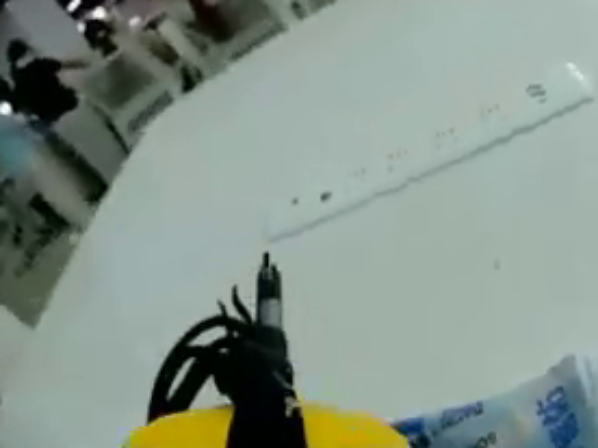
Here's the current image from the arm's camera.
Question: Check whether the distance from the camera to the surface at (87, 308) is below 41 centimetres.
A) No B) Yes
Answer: A) No

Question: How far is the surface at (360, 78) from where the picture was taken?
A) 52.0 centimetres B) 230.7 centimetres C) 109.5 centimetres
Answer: A) 52.0 centimetres

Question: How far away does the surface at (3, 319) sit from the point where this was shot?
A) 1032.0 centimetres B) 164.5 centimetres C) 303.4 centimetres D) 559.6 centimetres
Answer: B) 164.5 centimetres

